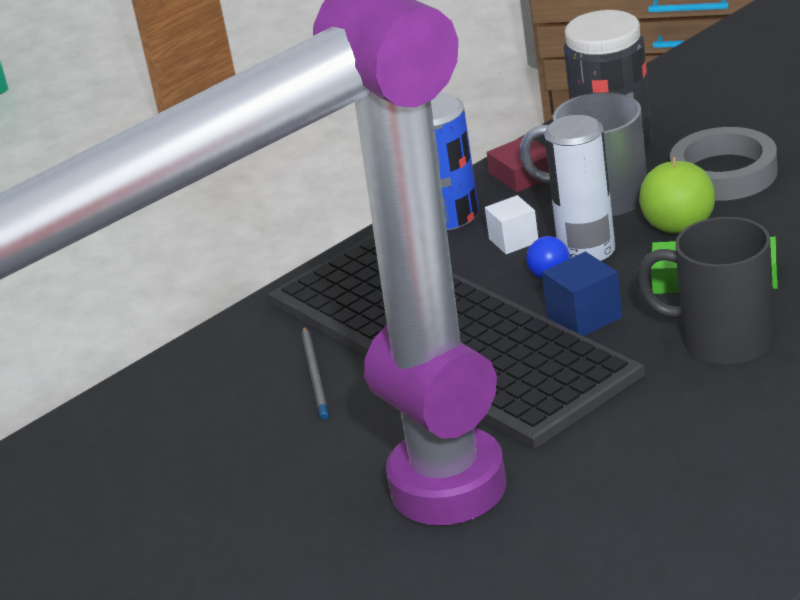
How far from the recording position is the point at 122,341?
11.748ft

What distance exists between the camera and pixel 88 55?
4654 mm

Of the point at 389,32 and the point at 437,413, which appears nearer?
the point at 389,32

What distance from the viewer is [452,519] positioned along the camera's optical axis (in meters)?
1.542

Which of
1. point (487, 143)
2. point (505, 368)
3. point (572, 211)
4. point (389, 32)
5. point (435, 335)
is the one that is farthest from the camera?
point (487, 143)

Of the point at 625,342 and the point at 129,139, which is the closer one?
the point at 129,139

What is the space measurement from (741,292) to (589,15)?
0.443 metres

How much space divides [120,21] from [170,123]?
352.1 centimetres

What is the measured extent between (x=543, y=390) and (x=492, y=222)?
0.272m

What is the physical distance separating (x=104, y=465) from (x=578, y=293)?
431 mm

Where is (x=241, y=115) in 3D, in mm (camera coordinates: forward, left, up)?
(1352, 108, 125)

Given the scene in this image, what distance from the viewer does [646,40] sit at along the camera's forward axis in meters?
3.636

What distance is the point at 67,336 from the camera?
3.622 m

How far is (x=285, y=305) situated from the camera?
1.837 meters

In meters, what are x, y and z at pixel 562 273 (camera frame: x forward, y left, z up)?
(1.743, -0.142, 0.023)

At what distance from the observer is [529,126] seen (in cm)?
404.3

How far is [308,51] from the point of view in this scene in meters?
1.358
